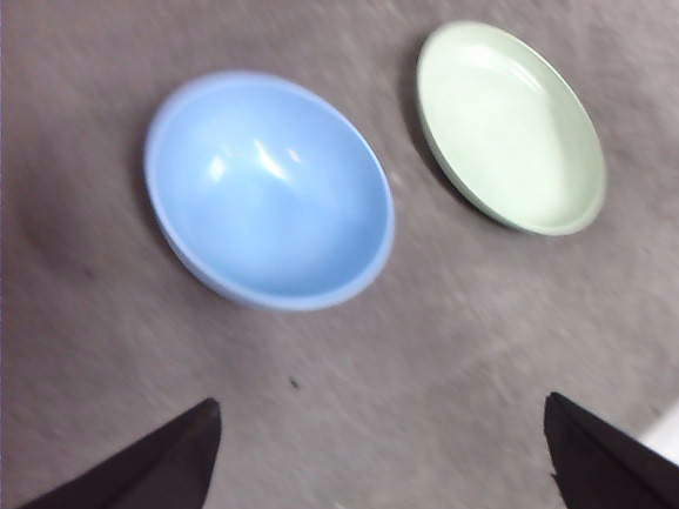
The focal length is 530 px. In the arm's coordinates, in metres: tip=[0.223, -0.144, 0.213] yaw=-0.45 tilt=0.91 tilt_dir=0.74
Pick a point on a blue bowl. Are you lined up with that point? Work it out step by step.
Blue bowl: pixel (268, 192)
Where the gripper would land if lowered vertically: (230, 492)
Gap right in the image ≈ -0.002 m
Gap up in the image ≈ 0.174 m
Image right, in the arm's axes = (cos(yaw), sin(yaw)) = (cos(-0.45), sin(-0.45)) = (0.900, -0.435)
Image up, in the arm's axes = (-sin(yaw), cos(yaw)) = (0.435, 0.900)
Move = gap right · image right + gap up · image up = -0.002 · (0.900, -0.435) + 0.174 · (0.435, 0.900) = (0.074, 0.157) m
Target = tip + move = (0.223, -0.144) + (0.074, 0.157) = (0.297, 0.013) m
Distance to move = √(0.074² + 0.157²) = 0.174 m
Lined up (within 0.02 m)? 0.174 ≥ 0.02, so no
